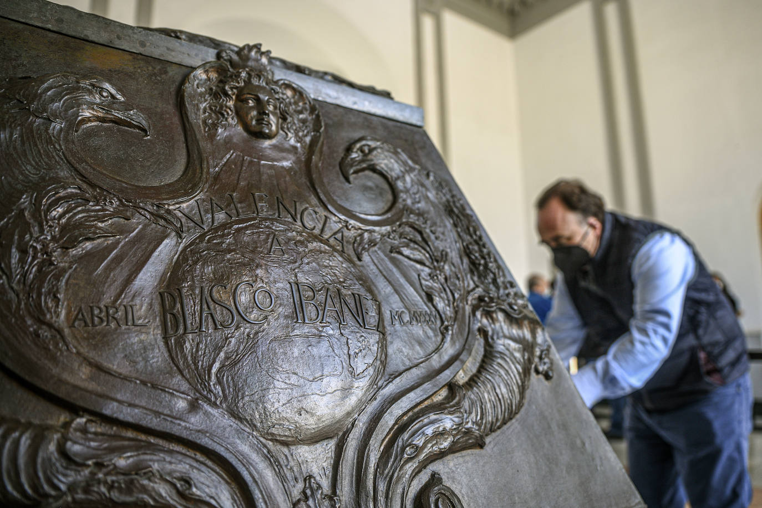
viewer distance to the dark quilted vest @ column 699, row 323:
219.4 cm.
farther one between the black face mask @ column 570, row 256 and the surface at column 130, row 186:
The black face mask @ column 570, row 256.
